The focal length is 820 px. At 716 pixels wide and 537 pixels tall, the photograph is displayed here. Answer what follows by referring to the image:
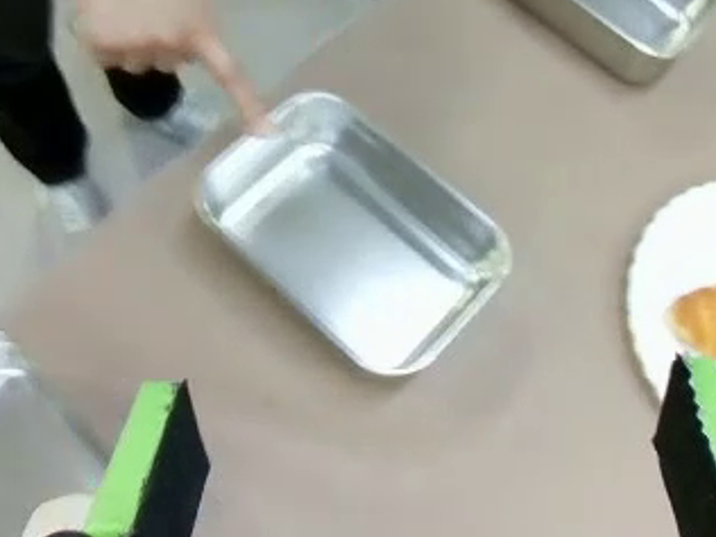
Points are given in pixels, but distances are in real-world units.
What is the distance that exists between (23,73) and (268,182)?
573mm

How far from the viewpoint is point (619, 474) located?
530mm

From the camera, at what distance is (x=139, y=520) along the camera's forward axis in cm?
11.2

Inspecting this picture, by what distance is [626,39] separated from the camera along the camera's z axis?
1.969 ft

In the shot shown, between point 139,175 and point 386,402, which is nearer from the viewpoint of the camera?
point 386,402

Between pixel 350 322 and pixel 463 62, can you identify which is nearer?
pixel 350 322

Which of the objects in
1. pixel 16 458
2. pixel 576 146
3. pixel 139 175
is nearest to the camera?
pixel 16 458

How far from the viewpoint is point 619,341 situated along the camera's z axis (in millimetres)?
565

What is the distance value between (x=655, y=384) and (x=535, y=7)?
323mm

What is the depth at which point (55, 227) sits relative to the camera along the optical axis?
4.787 ft

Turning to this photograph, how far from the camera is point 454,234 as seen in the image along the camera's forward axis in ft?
1.798

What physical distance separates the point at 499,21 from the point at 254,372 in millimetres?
356

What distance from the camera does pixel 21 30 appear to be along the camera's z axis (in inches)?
34.37

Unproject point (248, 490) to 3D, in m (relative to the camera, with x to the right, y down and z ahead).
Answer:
(-0.068, 0.140, 0.502)

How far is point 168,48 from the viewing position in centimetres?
48.6

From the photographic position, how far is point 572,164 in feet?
2.020

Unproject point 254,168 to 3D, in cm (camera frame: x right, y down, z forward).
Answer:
(-6.9, -6.6, 54.6)

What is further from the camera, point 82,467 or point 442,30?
point 442,30

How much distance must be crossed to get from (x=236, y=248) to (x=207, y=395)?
9.8 centimetres

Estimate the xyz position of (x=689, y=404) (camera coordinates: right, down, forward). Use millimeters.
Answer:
(51, 22, 121)

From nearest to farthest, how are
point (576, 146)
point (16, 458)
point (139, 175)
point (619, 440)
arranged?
1. point (16, 458)
2. point (619, 440)
3. point (576, 146)
4. point (139, 175)

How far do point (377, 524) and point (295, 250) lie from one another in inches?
7.45

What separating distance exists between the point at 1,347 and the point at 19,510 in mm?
105
